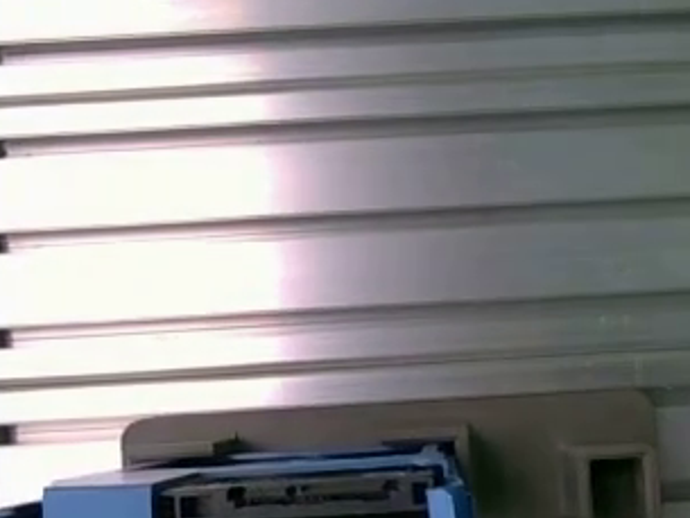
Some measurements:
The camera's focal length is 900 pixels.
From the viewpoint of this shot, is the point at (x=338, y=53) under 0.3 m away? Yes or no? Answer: no
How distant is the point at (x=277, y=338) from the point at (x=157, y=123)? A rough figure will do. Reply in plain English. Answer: Roughly 0.10 m in a straight line.
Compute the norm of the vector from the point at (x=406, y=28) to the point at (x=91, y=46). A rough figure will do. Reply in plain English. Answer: Roughly 0.13 m in a straight line.
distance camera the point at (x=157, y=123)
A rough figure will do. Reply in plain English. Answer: Roughly 0.40 m from the viewpoint.
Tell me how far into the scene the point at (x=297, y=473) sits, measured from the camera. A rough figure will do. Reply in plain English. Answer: 0.23 m.
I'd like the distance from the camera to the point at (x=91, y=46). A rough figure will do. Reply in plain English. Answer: Approximately 0.40 m.
